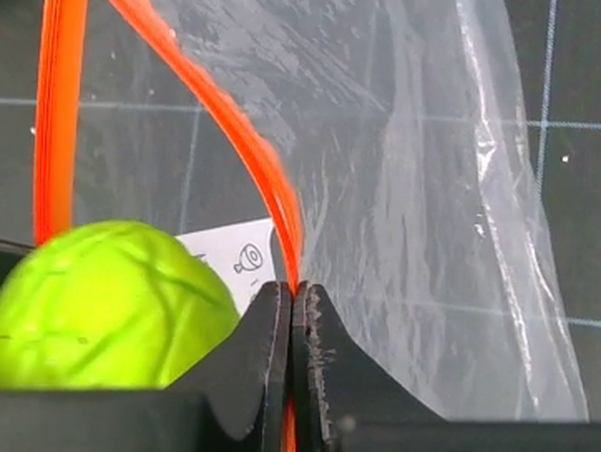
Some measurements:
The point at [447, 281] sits 15 inches from the camera.
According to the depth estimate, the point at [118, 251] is 6 inches from the camera.
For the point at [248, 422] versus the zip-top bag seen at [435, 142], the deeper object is the zip-top bag seen at [435, 142].
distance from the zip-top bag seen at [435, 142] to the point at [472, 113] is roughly 1 inch
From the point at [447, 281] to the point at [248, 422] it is 12 inches.
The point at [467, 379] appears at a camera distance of 14 inches.
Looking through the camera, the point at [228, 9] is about 17 inches away.
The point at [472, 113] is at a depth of 15 inches.
